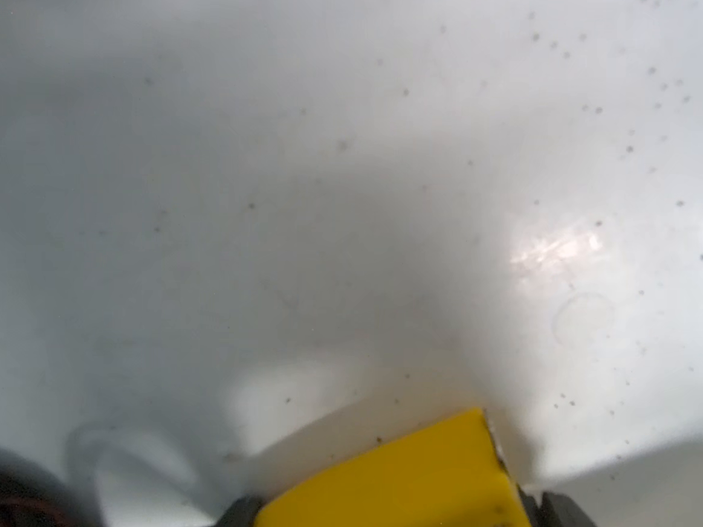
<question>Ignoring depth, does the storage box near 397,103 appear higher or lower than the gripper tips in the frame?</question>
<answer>higher</answer>
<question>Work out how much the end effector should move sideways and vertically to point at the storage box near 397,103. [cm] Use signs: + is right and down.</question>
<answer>[+0.0, -8.2]</answer>
